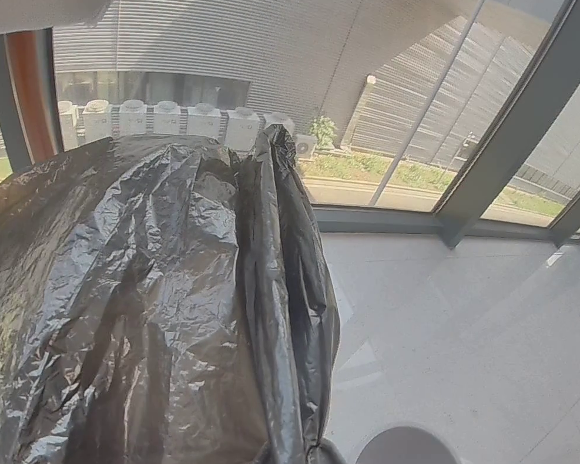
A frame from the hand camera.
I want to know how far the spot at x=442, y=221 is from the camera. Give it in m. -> 1.315 m
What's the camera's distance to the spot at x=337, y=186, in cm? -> 106.9 cm
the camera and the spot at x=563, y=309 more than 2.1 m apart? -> no
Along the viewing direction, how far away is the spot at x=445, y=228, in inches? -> 51.1 in
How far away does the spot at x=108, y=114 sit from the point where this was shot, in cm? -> 66.5 cm
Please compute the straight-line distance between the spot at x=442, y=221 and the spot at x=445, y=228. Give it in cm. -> 3.5 cm
